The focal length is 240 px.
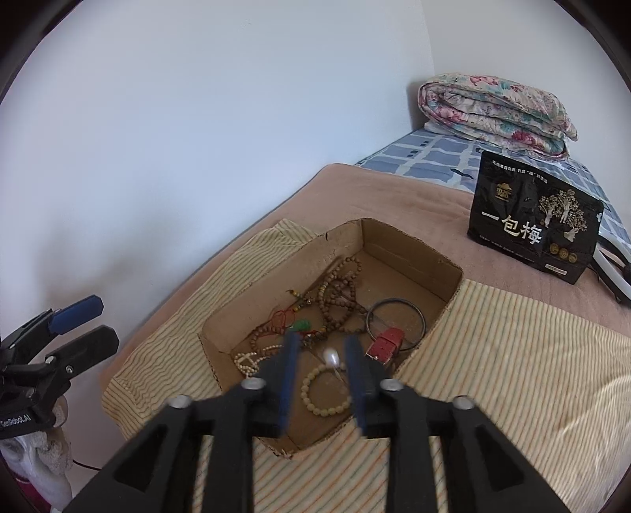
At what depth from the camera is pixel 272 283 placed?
0.940ft

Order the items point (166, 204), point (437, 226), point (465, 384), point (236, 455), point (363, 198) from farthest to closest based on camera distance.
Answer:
point (363, 198), point (437, 226), point (166, 204), point (465, 384), point (236, 455)

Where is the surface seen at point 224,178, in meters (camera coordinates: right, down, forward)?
(-0.175, -0.182, 0.411)

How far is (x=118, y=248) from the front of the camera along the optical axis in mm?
297

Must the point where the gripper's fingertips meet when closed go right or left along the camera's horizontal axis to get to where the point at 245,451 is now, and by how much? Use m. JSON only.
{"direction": "left", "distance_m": 0.020}

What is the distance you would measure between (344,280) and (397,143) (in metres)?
0.758

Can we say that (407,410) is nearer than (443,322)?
Yes

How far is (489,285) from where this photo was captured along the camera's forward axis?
280 mm

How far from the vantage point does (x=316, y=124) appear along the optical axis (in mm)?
526

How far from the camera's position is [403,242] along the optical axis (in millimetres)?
291

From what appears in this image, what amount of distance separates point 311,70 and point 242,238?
44.1 cm

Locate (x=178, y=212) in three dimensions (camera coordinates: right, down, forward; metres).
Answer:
(-0.243, -0.109, 0.366)

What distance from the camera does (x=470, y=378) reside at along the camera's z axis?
8.02 inches

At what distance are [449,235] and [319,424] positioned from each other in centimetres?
34.7

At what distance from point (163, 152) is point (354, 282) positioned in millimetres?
364

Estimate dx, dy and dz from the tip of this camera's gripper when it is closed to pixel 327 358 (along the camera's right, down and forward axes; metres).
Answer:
(0.009, 0.055, 0.124)

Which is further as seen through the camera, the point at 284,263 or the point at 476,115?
the point at 476,115

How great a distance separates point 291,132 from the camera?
1.581 feet

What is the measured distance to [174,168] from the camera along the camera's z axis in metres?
0.327

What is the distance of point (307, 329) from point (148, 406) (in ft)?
0.827

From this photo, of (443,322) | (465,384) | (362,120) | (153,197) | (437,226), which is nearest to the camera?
(465,384)

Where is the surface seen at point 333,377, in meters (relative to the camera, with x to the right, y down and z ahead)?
(0.017, 0.107, 0.238)

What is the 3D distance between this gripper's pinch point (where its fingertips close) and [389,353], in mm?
92

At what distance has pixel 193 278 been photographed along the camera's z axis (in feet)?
1.330

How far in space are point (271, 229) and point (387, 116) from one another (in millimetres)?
684

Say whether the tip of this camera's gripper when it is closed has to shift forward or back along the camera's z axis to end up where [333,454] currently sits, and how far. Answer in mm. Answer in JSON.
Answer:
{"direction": "forward", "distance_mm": 56}

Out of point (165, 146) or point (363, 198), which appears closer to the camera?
point (165, 146)
